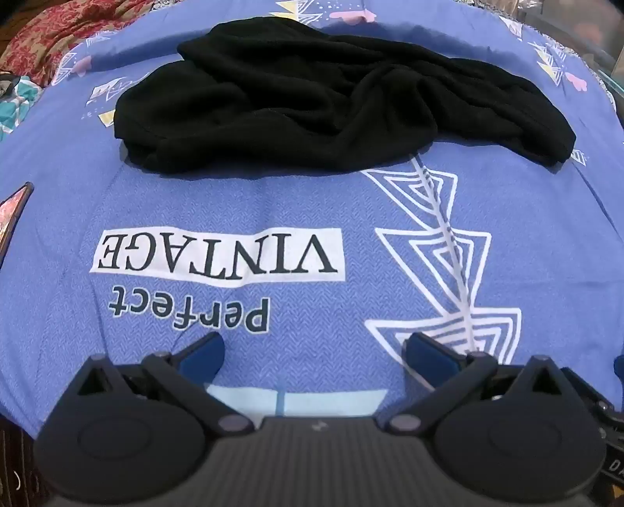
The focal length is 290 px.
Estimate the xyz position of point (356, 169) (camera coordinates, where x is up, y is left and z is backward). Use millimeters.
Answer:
(70, -26, -200)

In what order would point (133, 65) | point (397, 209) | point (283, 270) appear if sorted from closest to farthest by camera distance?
point (283, 270), point (397, 209), point (133, 65)

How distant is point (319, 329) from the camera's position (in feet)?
0.448

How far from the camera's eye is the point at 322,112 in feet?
0.655

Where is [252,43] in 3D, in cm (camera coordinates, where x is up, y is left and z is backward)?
(20.1, 6.2, -19.7)

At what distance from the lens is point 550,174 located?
227mm

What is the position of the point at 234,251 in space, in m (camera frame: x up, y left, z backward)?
(0.009, 0.048, -0.157)

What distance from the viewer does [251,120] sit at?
0.177m

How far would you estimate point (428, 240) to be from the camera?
0.554ft

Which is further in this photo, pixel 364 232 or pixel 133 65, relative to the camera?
pixel 133 65

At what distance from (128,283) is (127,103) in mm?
169

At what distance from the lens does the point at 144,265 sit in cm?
14.7

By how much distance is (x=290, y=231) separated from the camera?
16.7 centimetres

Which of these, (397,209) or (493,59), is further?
(493,59)

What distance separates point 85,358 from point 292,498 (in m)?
0.142

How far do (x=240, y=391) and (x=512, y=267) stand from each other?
0.177 meters

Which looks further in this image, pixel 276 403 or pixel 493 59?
pixel 493 59

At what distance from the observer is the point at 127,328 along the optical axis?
0.126 meters

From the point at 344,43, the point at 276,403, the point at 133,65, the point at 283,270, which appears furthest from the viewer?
the point at 133,65

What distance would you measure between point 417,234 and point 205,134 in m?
0.156

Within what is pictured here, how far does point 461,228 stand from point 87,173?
308 mm

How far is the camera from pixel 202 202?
174 millimetres
